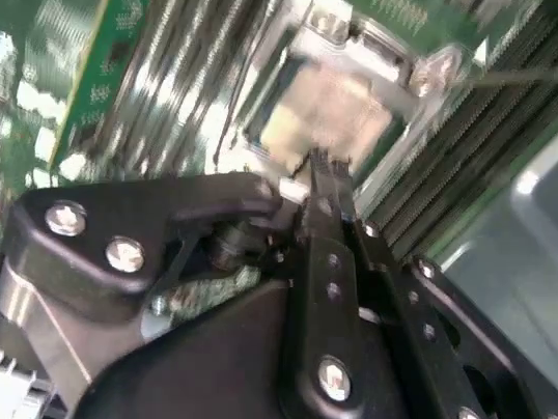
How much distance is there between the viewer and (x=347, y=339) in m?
0.072

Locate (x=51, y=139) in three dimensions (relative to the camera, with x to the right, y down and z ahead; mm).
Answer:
(-97, -30, 176)

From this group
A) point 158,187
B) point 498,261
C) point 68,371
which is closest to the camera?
point 68,371

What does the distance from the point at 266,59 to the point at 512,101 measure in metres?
0.102

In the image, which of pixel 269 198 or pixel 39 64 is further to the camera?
pixel 39 64

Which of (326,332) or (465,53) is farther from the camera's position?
(465,53)

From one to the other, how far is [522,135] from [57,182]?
8.08 inches

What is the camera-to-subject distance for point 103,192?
81 mm

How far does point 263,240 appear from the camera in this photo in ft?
0.367

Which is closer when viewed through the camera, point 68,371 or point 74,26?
point 68,371

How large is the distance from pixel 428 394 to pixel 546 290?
112mm

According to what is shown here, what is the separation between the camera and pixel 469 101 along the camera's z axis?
16.5 cm

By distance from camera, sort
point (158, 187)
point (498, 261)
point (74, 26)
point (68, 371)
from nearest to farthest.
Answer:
point (68, 371), point (158, 187), point (74, 26), point (498, 261)

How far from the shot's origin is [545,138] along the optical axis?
174 mm

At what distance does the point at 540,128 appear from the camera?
170 millimetres

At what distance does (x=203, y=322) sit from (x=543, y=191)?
0.166 m

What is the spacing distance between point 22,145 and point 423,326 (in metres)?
0.176

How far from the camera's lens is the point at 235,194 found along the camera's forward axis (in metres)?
0.104

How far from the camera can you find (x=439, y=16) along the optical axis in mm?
148

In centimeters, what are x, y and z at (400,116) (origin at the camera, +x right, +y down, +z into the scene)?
(4.9, -3.8, 16.5)

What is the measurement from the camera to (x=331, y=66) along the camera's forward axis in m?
0.153

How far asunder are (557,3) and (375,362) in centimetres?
14.6

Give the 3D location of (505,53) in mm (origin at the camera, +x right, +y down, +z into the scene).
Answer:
(88, -61, 155)
